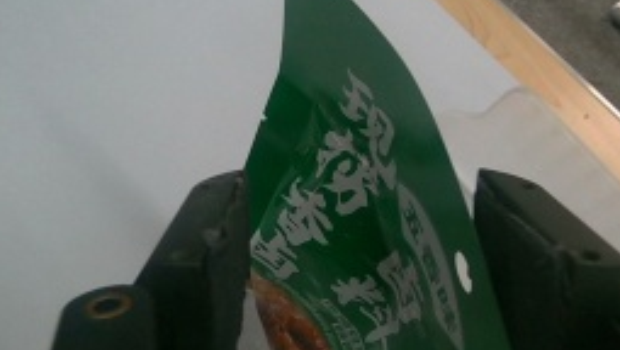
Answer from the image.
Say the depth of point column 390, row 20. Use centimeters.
39.5cm
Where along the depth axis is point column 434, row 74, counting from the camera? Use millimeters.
384mm
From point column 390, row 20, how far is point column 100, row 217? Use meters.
0.246m
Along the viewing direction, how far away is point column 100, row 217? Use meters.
0.309m
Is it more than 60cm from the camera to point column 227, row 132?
no
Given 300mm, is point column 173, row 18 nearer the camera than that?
no
